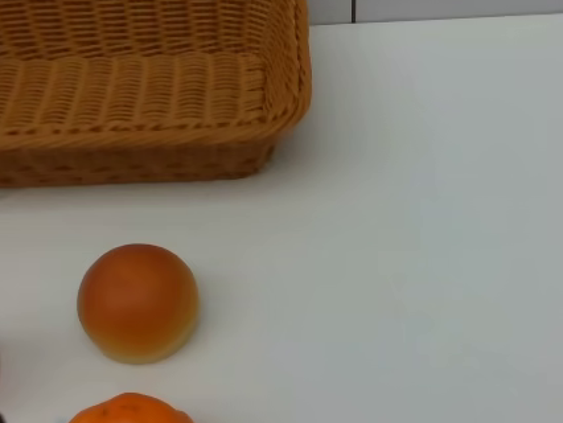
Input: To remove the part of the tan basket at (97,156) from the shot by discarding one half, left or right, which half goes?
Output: left
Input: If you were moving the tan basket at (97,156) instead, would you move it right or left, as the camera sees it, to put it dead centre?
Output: right
